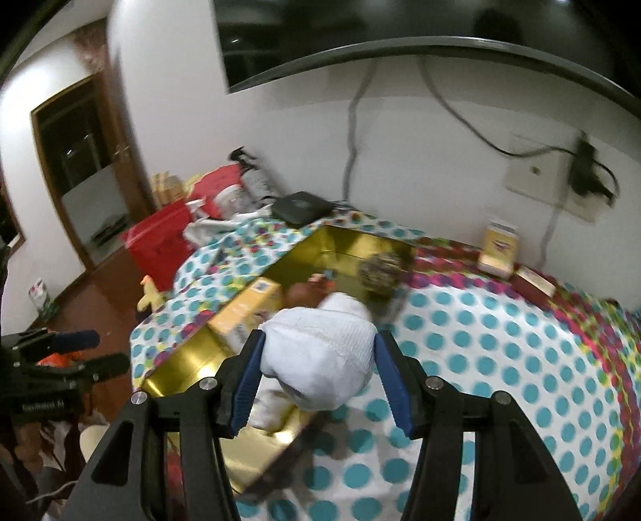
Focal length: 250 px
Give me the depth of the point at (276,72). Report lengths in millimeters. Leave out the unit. 303
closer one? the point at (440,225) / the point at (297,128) point at (440,225)
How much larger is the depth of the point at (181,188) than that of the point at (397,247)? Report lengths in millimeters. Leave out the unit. 203
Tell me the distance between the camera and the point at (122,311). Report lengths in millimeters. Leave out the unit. 1309
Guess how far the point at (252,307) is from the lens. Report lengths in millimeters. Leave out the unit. 248
